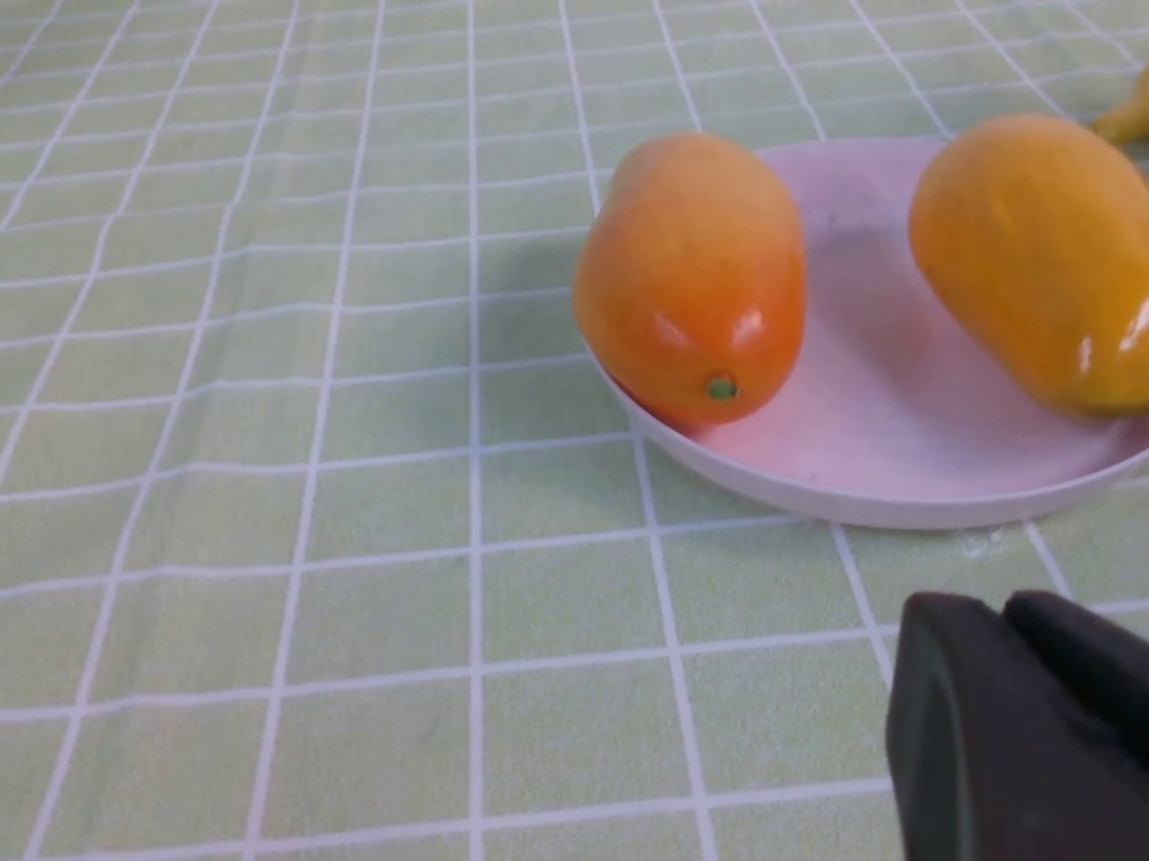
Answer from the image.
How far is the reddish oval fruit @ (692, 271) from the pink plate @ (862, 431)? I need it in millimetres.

73

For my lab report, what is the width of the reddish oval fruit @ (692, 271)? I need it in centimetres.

6.6

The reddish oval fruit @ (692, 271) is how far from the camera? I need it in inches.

11.1

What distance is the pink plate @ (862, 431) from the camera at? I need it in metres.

0.312

